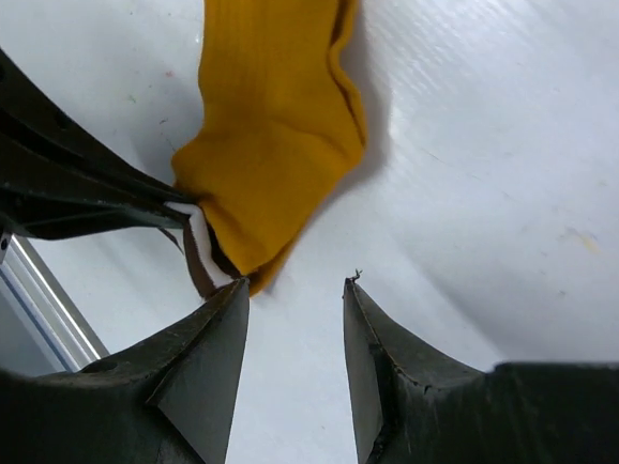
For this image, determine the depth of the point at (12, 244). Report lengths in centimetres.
approx. 41.2 centimetres
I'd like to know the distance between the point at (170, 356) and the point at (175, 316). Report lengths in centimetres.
approx. 23.3 centimetres
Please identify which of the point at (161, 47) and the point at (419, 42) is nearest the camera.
the point at (419, 42)
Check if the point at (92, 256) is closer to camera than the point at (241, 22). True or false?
false
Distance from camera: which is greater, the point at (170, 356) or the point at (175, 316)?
the point at (175, 316)
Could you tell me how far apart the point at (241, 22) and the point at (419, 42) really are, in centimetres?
approx. 8.3 centimetres
